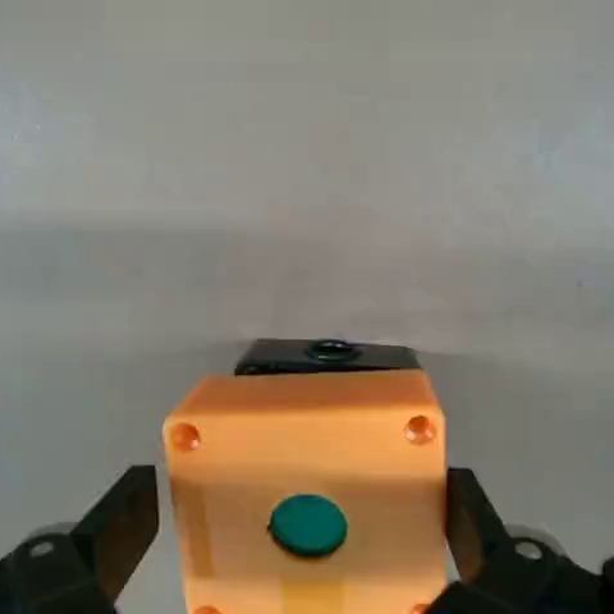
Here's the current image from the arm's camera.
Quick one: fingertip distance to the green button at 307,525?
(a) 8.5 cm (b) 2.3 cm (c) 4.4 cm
(b)
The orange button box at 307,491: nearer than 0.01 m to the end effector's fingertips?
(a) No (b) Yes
(a)
